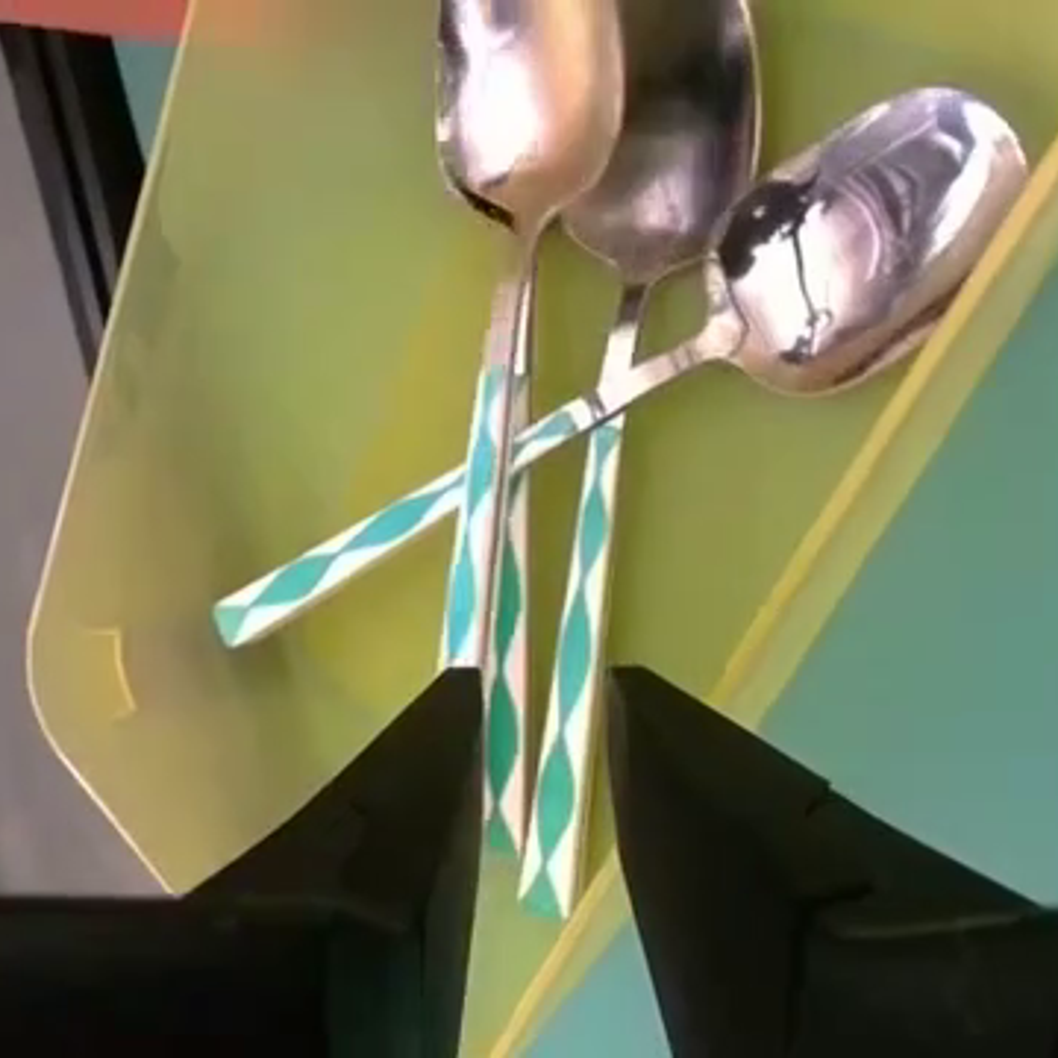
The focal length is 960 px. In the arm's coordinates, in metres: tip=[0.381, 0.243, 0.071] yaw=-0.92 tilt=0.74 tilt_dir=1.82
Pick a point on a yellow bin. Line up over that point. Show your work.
Yellow bin: at (277, 412)
Going straight down, the gripper lands at: (783, 622)
Offset right in the image ~ -0.101 m
Offset up in the image ~ 0.038 m
Image right, in the arm's axes = (cos(yaw), sin(yaw)) = (cos(-0.92), sin(-0.92)) = (0.606, -0.796)
Image up, in the arm's axes = (-sin(yaw), cos(yaw)) = (0.796, 0.606)
Move = offset right * image right + offset up * image up = -0.101 * (0.606, -0.796) + 0.038 * (0.796, 0.606) = (-0.031, 0.103) m
Goal = tip + move = (0.381, 0.243) + (-0.031, 0.103) = (0.350, 0.346) m
Distance to move = sqrt((-0.031)**2 + 0.103**2) = 0.108 m
Lined up already (within 0.02 m)? 0.108 >= 0.02, so no
